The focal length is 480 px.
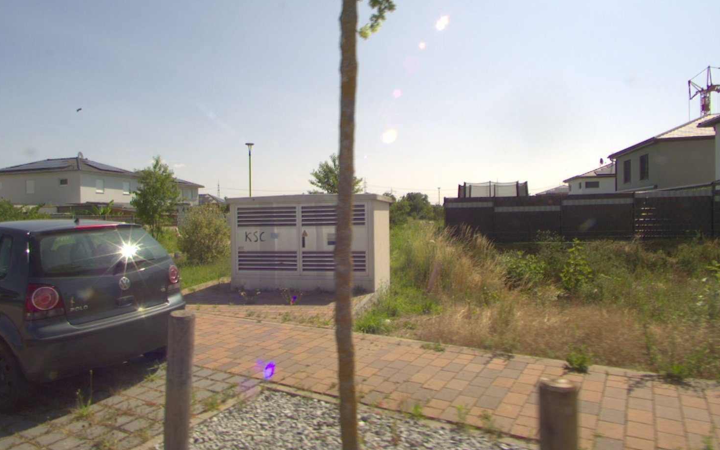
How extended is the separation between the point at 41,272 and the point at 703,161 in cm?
4046

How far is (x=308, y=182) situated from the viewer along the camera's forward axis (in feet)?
90.1

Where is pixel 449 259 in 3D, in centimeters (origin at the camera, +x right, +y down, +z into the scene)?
(207, 79, 1141)

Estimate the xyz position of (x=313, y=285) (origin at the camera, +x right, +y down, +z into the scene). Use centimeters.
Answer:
(-86, 108, 877)

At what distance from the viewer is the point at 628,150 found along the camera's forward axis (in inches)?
1722

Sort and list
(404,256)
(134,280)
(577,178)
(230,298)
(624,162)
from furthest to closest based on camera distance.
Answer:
(577,178)
(624,162)
(404,256)
(230,298)
(134,280)

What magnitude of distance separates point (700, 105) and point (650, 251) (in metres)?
75.1

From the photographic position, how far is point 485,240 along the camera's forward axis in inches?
669

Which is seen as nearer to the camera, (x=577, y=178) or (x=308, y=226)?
(x=308, y=226)

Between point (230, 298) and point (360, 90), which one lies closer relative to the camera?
point (360, 90)

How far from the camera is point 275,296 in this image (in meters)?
8.37

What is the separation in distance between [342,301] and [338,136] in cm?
570

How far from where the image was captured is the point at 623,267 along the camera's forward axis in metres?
15.8

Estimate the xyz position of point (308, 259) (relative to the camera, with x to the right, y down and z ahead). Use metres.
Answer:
(-0.97, 0.62, 8.80)

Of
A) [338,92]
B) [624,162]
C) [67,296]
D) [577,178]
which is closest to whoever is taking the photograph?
[338,92]

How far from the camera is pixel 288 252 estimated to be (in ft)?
28.9

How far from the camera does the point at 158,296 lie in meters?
4.35

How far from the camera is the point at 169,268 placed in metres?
4.45

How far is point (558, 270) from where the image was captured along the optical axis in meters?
17.4

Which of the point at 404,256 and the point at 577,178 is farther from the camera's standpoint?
the point at 577,178

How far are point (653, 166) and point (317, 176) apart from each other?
2535 centimetres

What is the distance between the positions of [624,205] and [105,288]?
63.9ft

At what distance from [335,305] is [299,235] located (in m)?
1.74
